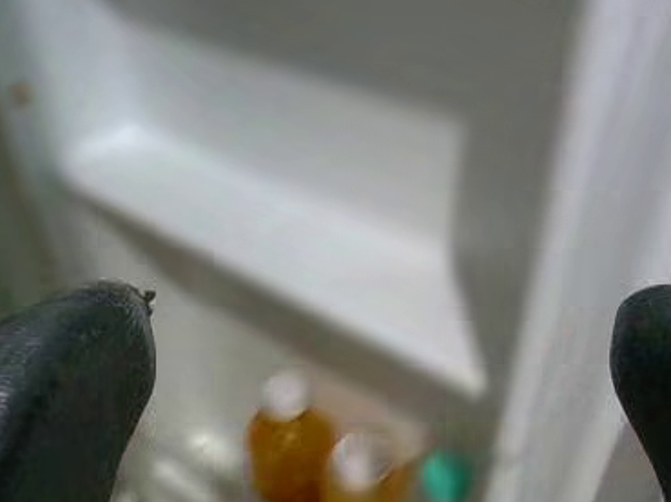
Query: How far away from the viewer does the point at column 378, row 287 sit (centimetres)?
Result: Its depth is about 40.0 cm.
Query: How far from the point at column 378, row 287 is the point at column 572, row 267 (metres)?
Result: 0.143 m or so.
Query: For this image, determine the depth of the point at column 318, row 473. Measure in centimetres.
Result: About 53.5 cm from the camera.
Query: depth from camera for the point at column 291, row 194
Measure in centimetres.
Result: Around 45.6 cm.
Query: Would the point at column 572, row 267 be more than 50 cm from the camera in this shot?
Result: no
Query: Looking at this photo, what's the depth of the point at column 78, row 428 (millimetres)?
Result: Roughly 78 mm from the viewpoint.
